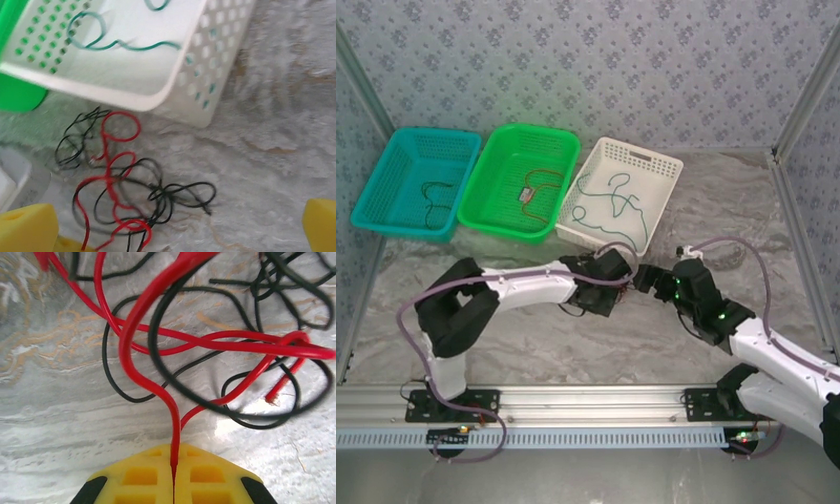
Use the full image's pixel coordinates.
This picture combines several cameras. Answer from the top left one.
- how far apart the white basket at 224,53 and the table at 305,111
(Unit: millimetres) Roughly is fine. Answer in a sentence.
- The white basket at 224,53 and the table at 305,111 are 76 mm apart.
- I wonder if the surface at 327,234 is further away from the camera than the surface at 318,171.
- no
- Say which is more distant from the camera: the surface at 178,105 or the white basket at 224,53. Answer in a sentence.
- For the surface at 178,105 versus the white basket at 224,53, the deeper object is the white basket at 224,53.
- What depth would a depth sensor at the camera report for the table at 305,111 in millimetres? Roughly is fine. Answer in a sentence.
- The camera is separated from the table at 305,111 by 179 mm.
- So how far away from us is the surface at 329,133 in this picture in millimetres? Roughly is fine. Answer in a sentence.
- From the lens, the surface at 329,133 is about 167 mm away.
- Tell me if the surface at 202,118 is farther away than the surface at 61,194.
- no
- How far from the camera would you say the surface at 307,59 is in millimetres? Roughly is fine. Answer in a sentence.
- Seen from the camera, the surface at 307,59 lies at a depth of 190 mm.
- Please give distance of the surface at 327,234 from the surface at 202,118. (Unit: millimetres) Roughly is fine. Answer in a sentence.
- The distance separating the surface at 327,234 and the surface at 202,118 is roughly 127 mm.
